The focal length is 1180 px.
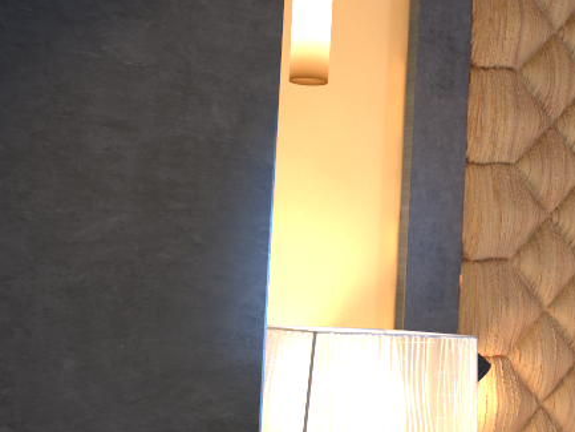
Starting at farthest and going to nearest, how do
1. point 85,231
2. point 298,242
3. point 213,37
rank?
1. point 298,242
2. point 213,37
3. point 85,231

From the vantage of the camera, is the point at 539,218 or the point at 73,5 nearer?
the point at 73,5

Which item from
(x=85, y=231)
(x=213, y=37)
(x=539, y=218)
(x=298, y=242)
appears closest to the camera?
(x=85, y=231)

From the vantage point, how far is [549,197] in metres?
3.64

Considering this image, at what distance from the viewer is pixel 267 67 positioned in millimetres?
1867

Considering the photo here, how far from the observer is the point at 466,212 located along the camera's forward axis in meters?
3.52

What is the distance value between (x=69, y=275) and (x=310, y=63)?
100 cm

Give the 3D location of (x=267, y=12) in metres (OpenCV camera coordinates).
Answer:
(-0.03, -0.32, 1.87)

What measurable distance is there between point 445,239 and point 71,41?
6.42 ft

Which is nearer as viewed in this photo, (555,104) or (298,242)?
(298,242)

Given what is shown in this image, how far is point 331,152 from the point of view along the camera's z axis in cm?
337

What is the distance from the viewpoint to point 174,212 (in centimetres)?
178

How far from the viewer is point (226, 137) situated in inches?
72.0

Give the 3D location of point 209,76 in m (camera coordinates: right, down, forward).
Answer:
(-0.12, -0.21, 1.82)

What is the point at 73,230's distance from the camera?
171 centimetres

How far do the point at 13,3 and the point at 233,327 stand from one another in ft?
1.88

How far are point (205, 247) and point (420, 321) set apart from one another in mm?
1722

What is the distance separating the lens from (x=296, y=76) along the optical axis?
100 inches

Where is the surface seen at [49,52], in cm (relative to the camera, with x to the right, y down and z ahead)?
(-34, -23, 170)

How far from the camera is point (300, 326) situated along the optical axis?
311 cm

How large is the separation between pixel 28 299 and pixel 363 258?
1.83 metres

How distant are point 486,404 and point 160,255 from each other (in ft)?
6.37
